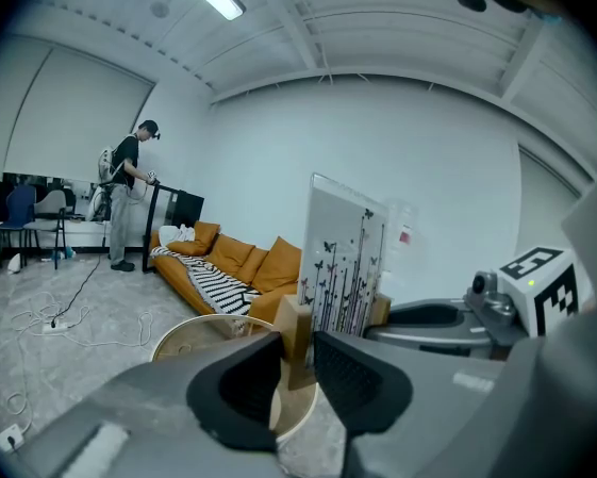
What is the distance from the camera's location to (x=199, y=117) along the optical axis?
191.9 cm

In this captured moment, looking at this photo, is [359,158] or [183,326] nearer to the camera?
[183,326]

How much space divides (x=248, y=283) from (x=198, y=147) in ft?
7.576

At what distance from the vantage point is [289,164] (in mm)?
1445

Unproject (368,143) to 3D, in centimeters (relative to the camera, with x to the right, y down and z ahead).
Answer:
(58.2, -79.8, 118.0)

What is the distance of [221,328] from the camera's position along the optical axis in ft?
2.206

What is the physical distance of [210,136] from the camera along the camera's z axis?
6.568 ft

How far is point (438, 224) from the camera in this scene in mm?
961

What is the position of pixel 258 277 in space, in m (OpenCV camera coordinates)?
(-0.329, 0.312, 1.255)

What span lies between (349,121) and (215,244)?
1.735 metres

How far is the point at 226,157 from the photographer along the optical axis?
1.810 meters

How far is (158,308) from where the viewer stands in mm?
981

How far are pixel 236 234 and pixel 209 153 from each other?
136.3 centimetres

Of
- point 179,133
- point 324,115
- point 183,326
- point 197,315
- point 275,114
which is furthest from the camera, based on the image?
point 179,133

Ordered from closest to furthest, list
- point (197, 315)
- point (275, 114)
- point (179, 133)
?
point (197, 315)
point (275, 114)
point (179, 133)

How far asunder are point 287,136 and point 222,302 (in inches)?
62.60

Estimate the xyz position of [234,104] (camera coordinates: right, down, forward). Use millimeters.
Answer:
(-900, -1970, 1872)

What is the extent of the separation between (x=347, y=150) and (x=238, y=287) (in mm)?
1412

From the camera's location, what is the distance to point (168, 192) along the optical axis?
1511 millimetres

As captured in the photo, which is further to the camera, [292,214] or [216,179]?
[216,179]

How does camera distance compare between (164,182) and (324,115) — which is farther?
(164,182)

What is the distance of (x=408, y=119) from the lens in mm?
1051

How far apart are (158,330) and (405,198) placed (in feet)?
6.602
